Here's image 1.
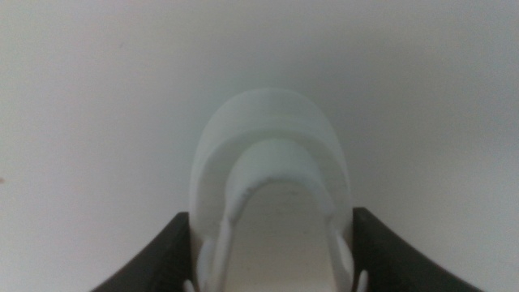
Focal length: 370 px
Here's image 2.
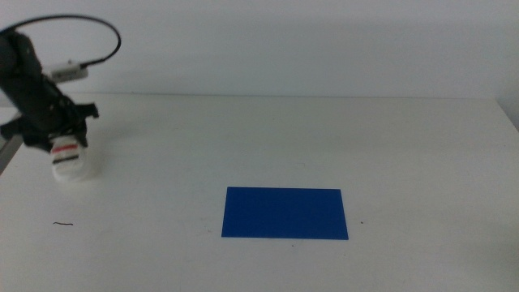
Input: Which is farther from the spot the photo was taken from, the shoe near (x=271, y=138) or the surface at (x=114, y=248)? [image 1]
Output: The surface at (x=114, y=248)
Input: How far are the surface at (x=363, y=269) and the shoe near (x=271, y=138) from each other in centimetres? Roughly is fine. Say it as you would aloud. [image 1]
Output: Six centimetres
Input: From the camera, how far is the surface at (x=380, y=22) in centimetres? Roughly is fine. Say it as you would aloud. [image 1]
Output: Fifteen centimetres
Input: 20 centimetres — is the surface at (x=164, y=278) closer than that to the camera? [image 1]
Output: Yep
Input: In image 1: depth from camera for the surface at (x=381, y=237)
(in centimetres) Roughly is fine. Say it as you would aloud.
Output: Nine centimetres
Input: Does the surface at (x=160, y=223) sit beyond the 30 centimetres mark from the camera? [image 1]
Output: Nope
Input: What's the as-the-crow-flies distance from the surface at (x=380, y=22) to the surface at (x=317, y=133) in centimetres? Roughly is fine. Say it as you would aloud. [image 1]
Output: Five centimetres
